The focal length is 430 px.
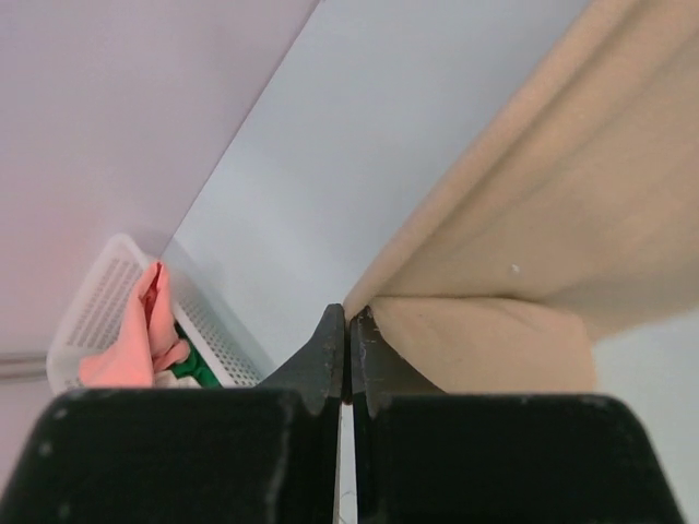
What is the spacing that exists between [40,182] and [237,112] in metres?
0.265

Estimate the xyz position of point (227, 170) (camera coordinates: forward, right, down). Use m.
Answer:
(0.632, -0.186, -0.140)

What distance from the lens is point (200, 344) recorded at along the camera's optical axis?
0.469m

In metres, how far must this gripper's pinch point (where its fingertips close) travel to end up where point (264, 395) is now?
0.115

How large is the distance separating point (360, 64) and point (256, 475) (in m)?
0.574

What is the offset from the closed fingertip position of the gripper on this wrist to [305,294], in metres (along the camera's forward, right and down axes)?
(0.389, -0.058, 0.019)

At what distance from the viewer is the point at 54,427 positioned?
0.108 ft

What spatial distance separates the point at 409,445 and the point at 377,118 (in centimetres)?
52.0

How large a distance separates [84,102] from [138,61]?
0.076m

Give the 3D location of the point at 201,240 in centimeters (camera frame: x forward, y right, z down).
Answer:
(64.2, -22.9, -3.7)

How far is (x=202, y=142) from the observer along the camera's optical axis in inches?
24.03

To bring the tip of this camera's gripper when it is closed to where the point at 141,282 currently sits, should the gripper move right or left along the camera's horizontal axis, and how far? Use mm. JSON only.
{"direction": "left", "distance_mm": 233}

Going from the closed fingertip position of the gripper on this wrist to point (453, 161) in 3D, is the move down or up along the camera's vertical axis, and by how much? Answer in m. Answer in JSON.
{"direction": "up", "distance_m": 0.130}

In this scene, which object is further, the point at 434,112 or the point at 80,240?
the point at 80,240

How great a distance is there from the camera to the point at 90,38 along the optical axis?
0.444 metres

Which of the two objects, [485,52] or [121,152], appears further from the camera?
[121,152]

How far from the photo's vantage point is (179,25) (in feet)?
1.625

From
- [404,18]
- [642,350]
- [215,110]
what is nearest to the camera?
[642,350]

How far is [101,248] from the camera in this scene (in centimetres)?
60.3

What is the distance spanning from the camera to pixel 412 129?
489mm

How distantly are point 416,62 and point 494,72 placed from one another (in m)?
0.096

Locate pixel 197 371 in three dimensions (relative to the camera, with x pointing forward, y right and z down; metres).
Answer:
(0.515, -0.189, 0.129)

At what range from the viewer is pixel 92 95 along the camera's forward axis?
0.477 meters

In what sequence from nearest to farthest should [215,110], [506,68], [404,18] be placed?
[506,68], [404,18], [215,110]

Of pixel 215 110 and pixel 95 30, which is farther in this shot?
pixel 215 110

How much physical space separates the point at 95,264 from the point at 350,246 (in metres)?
0.369

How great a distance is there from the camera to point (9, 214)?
49.3cm
